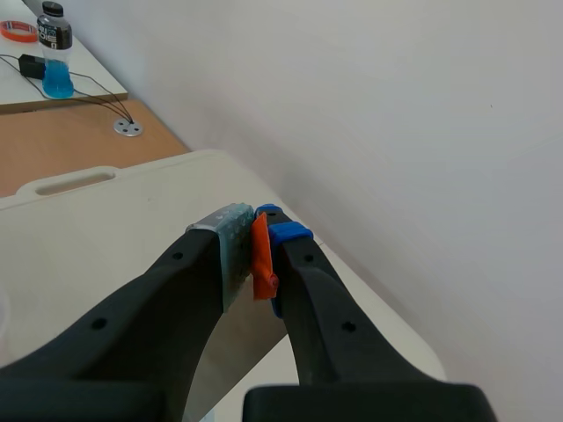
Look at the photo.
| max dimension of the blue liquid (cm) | 9.0 |
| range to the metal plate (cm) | 90.8 |
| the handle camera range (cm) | 45.8 |
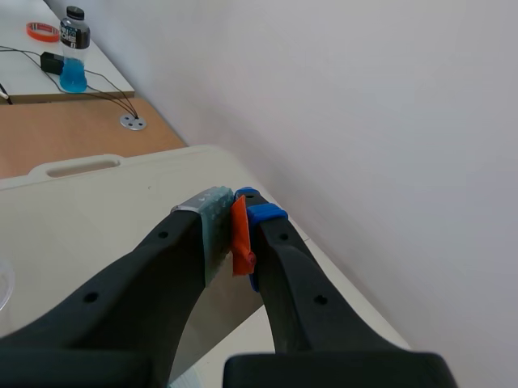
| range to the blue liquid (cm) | 88.0 |
